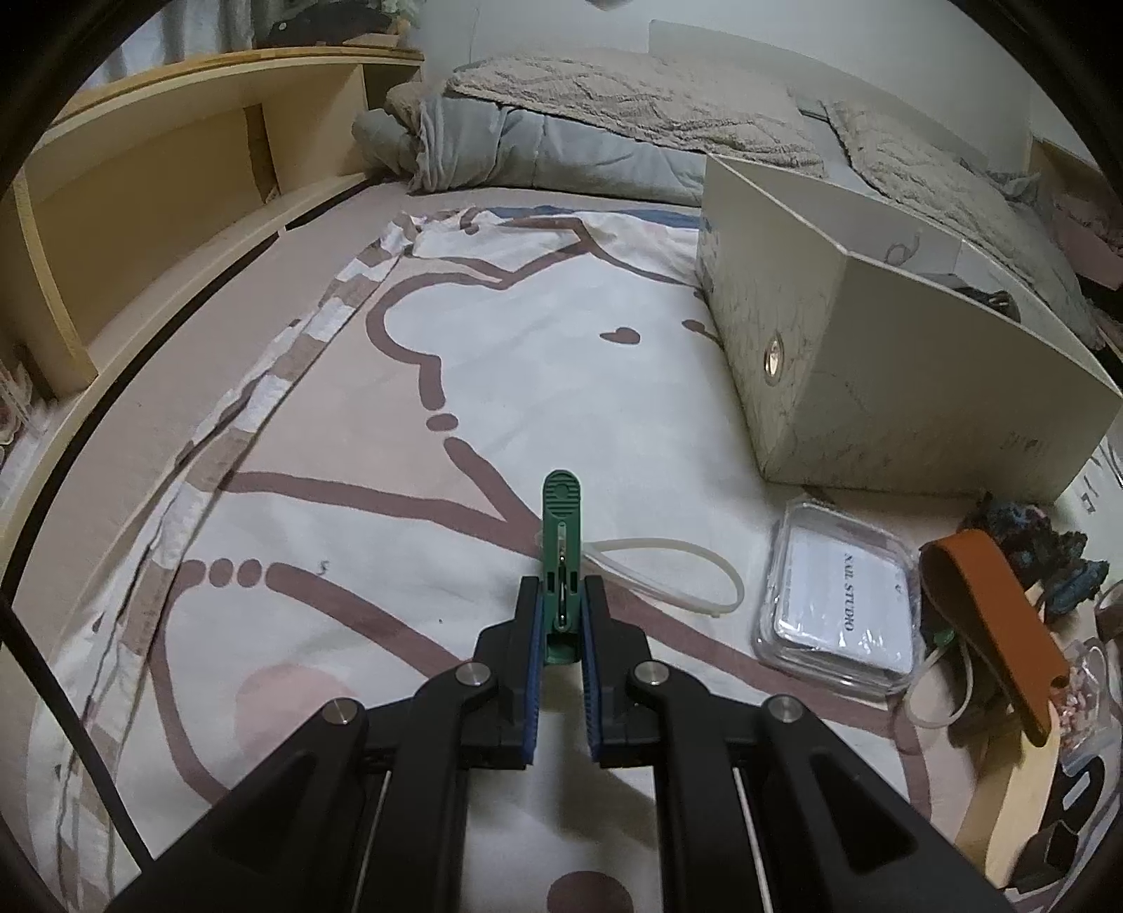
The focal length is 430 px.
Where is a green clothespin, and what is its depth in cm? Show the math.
Location: (559, 489)
Edges: (561, 470), (561, 664)
Apparent span = 664 - 470 = 194 px
Actual span ~ 5.4 cm
Depth = focal length * actual span / apparent span = 430 * 5.4 / 194 = 12.0 cm
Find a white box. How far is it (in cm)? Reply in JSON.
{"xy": [875, 378], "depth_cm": 13.5}
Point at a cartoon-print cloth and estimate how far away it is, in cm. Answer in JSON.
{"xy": [337, 534], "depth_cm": 14.7}
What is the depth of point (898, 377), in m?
0.131
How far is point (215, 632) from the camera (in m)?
0.111
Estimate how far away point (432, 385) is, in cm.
21.1
